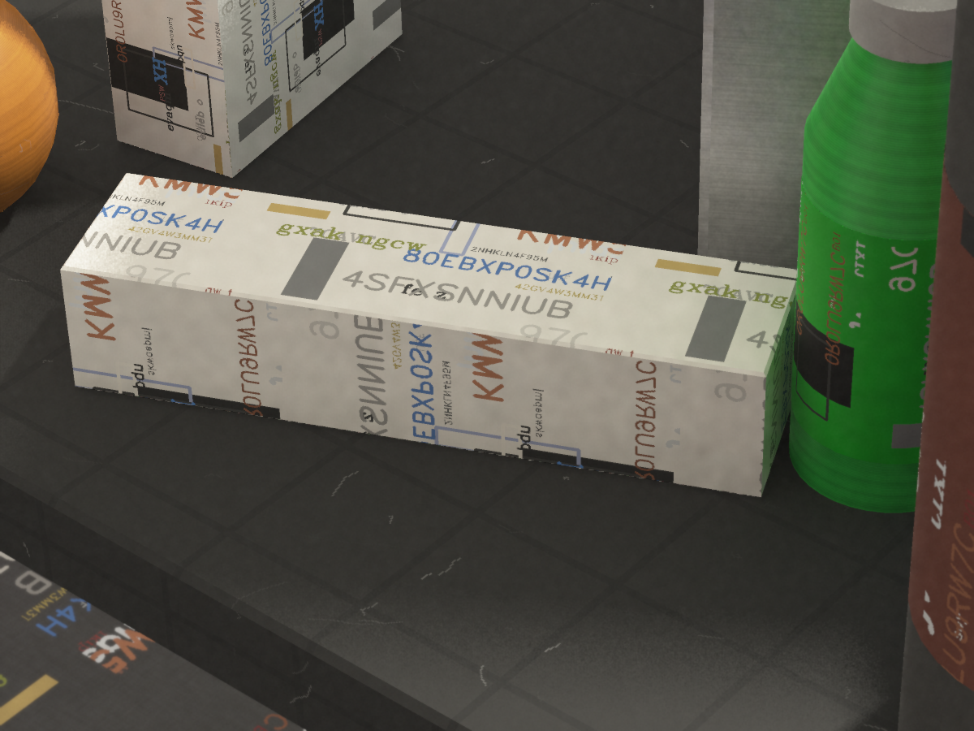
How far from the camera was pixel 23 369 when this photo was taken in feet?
2.579

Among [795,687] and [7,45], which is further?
[7,45]

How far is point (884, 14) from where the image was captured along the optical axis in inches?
26.13

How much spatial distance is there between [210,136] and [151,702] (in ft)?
3.458

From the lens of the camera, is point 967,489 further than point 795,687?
No

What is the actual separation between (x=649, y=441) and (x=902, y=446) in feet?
0.200

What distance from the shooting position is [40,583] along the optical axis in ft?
6.402

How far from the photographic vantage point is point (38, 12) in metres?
0.931

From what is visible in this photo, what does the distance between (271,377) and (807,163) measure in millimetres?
149

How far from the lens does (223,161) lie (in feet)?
2.797

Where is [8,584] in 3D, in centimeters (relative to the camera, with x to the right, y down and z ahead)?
(-30.5, 14.0, 195.1)

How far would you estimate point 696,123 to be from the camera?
34.37 inches

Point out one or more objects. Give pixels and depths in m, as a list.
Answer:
- box [436,331]: 0.735 m

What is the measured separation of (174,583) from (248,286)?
7.7 cm

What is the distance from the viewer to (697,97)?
884 mm

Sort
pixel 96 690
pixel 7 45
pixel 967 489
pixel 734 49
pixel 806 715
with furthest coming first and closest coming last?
pixel 96 690 > pixel 7 45 > pixel 734 49 > pixel 806 715 > pixel 967 489

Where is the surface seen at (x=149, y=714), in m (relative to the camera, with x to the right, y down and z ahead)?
(-0.204, 0.211, 1.852)

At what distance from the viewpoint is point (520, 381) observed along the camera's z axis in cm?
73.7
